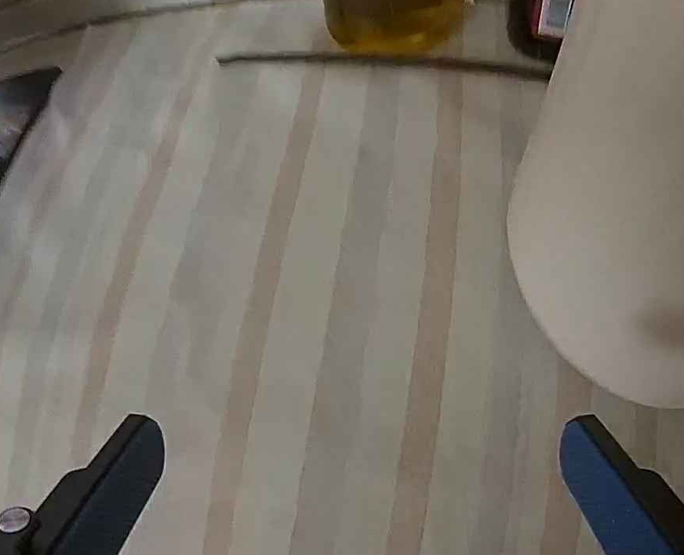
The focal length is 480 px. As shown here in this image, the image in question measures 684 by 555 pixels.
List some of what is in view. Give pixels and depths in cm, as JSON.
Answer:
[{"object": "striped mat", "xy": [293, 255], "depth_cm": 22.9}]

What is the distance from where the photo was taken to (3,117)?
31.6 centimetres

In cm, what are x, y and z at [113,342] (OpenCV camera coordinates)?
(-11.8, 3.3, 22.6)

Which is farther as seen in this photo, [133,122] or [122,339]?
[133,122]

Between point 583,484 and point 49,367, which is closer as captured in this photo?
point 583,484

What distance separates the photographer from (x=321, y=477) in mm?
190

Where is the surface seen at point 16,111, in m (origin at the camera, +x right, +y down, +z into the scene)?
(-0.271, -0.137, 0.314)

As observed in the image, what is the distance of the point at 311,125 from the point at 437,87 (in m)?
0.075

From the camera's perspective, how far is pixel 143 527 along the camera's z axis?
0.190 m

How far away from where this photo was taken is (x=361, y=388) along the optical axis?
20.1 cm

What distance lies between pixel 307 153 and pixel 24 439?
22.4 cm

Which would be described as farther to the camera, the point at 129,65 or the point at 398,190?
the point at 129,65

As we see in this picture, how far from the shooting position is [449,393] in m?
0.195

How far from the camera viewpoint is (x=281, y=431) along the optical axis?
0.653ft

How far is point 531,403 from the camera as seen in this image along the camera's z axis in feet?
0.617

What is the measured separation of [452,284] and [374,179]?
0.220ft

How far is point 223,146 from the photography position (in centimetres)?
26.0

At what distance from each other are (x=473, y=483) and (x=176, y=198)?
0.677 ft
